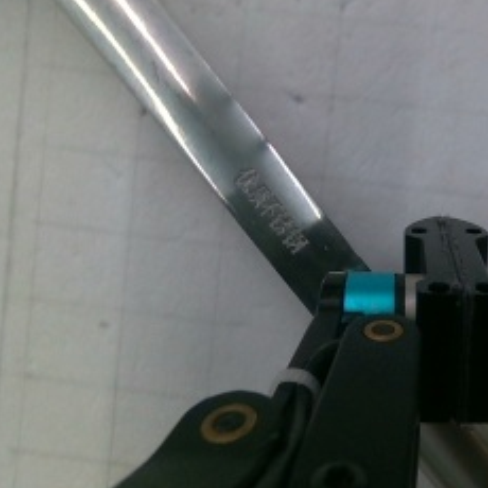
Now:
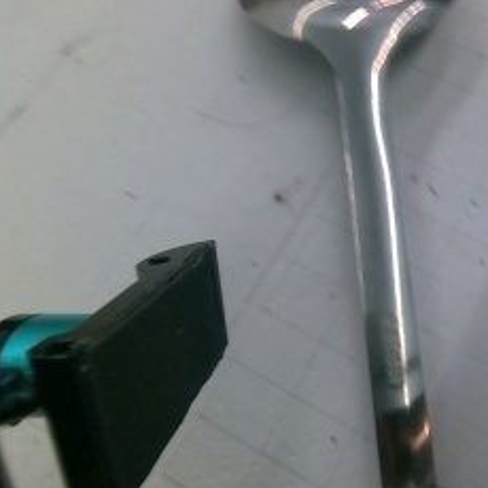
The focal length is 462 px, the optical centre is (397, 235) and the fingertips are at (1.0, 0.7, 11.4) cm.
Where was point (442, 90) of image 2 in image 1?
out of view
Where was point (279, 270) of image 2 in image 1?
[18, 318]
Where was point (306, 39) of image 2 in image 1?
out of view
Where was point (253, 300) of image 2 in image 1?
[4, 372]
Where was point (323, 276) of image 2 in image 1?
[81, 304]
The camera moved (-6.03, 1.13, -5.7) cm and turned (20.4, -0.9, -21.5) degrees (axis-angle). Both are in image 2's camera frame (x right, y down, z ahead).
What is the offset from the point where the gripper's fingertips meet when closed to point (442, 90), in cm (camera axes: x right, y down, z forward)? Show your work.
Match in image 1: out of view, so can't triangulate
Depth by eye: about 19.4 cm
Right of the camera = (x - centre x) * depth / focal length = (442 - 397) * 19.4 / 462 = 1.9 cm
Down from the camera = (y - centre y) * depth / focal length = (90 - 235) * 19.4 / 462 = -6.1 cm
From the fingertips = (right, down, depth) - fingertips = (1.9, -6.1, 19.4) - (1.0, 0.7, 11.4) = (0.9, -6.8, 8.0) cm
Would closing now pinch that exact spot? no
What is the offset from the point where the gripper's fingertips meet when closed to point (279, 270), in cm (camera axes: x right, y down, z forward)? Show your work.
Match in image 1: (18, 318)
Lens distortion: small
Without the rotation = (18, 318) rotated by (-20.4, 0.9, 21.5) degrees = (-34, 337)
Shift in x = -34 - 279 = -313 px
Pixels from centre = -34 - 397 = -431 px
Depth = (focal length * move right - pixels from centre * move ahead) / shift = (462 * (-6.03) - (-431) * (-5.7)) / (-313) = (-2785.86 - 2456.7) / (-313) = -5242.56 / (-313) = 16.7 cm
Right of the camera = (x - centre x) * depth / focal length = (279 - 397) * 16.7 / 462 = -4.3 cm
Down from the camera = (y - centre y) * depth / focal length = (270 - 235) * 16.7 / 462 = 1.3 cm
From the fingertips = (right, down, depth) - fingertips = (-4.3, 1.3, 16.7) - (1.0, 0.7, 11.4) = (-5.3, 0.6, 5.3) cm
Would closing now pinch that exact spot? no
